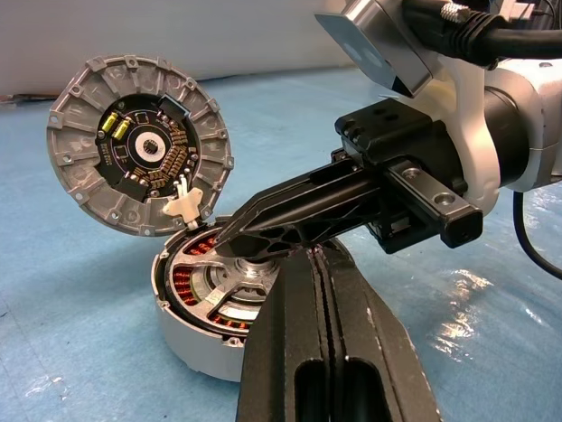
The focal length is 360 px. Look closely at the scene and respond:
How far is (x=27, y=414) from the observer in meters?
0.133

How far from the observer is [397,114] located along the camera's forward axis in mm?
147

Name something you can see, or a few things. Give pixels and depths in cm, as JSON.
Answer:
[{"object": "ribbed grey lid", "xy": [141, 146], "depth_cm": 18.1}, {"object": "round grey copper-wound motor housing", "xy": [201, 329], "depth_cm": 13.7}]

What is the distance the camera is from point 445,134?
14.0cm

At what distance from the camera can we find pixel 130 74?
17.2cm

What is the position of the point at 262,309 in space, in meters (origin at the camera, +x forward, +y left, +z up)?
(0.075, 0.004, -0.021)

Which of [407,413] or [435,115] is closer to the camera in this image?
[407,413]

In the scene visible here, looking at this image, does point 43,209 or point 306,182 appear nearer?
point 306,182

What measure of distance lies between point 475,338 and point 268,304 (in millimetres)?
152

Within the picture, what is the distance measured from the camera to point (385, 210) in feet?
0.484

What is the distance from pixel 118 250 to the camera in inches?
8.65

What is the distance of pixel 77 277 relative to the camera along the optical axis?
7.79 inches

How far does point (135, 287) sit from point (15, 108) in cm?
39.8

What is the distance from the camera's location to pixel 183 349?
143 millimetres

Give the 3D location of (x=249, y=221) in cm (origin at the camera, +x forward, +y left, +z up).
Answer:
(14.9, 1.3, -0.5)

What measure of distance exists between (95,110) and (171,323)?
0.104 meters

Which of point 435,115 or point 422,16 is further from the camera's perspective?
point 435,115

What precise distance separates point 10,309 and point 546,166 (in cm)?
26.4
